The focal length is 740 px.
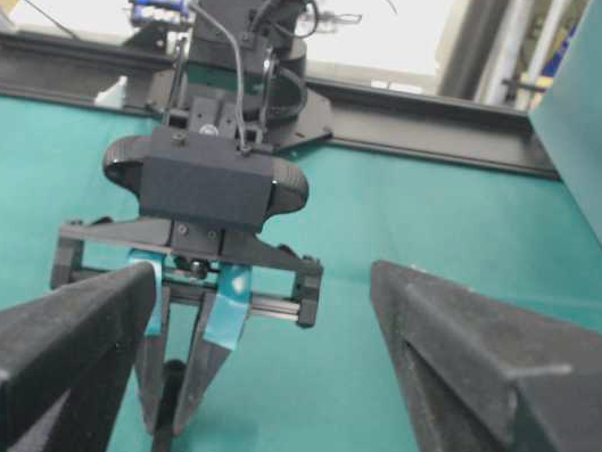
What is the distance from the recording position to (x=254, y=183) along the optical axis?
0.299 meters

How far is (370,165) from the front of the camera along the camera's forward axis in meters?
0.799

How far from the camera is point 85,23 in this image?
4.180 feet

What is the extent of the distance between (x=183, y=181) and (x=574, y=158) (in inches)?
25.88

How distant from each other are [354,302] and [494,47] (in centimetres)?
338.8

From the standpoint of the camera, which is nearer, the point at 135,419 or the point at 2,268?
the point at 135,419

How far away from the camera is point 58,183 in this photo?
0.647m

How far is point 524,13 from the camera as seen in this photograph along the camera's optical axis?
358.5 centimetres

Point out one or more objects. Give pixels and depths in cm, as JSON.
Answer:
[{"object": "black frame rail", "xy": [427, 150], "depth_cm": 85.1}, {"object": "teal backdrop panel", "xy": [599, 139], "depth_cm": 80.2}]

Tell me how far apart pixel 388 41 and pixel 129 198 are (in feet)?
3.003

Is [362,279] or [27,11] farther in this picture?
[27,11]

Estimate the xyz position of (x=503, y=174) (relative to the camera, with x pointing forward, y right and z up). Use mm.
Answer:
(846, 230, 58)

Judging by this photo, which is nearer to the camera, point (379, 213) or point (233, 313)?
point (233, 313)

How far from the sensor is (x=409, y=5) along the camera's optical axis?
10.809 ft

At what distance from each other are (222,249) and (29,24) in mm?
933

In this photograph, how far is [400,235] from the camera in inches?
26.94

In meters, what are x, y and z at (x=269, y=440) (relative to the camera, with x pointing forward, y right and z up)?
(0.443, -0.019, -0.130)

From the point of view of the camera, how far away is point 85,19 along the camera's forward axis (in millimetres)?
1291
